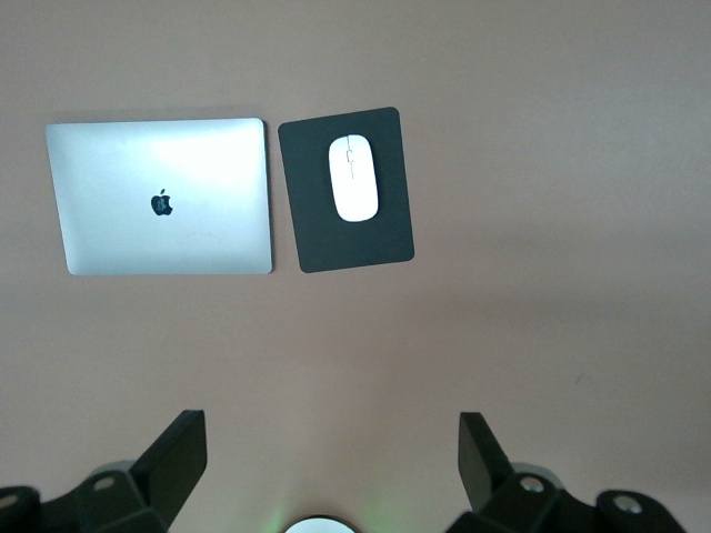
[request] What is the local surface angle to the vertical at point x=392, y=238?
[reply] 90°
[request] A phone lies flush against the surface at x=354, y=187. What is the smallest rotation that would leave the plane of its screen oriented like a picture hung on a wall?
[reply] 87°
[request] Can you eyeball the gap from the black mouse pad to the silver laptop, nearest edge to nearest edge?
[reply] 1.8 centimetres
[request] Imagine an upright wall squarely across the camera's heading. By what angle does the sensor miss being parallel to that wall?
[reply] 79°
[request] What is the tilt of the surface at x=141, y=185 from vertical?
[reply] 89°
